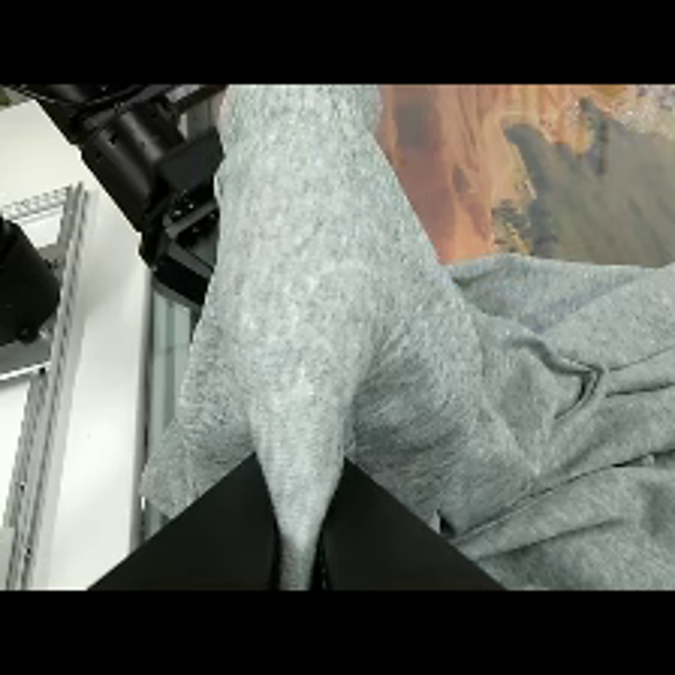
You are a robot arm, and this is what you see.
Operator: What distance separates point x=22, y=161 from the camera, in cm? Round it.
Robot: The estimated depth of point x=22, y=161 from the camera is 100 cm.
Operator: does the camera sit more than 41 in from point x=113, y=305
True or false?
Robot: false
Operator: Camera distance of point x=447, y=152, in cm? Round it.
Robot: Relative to the camera, point x=447, y=152 sits at a depth of 84 cm.
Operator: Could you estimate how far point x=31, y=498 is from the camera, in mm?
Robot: The distance between the lens and point x=31, y=498 is 546 mm.
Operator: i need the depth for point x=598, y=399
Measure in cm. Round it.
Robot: The z-distance from the camera to point x=598, y=399 is 43 cm.
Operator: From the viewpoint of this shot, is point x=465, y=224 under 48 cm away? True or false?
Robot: false
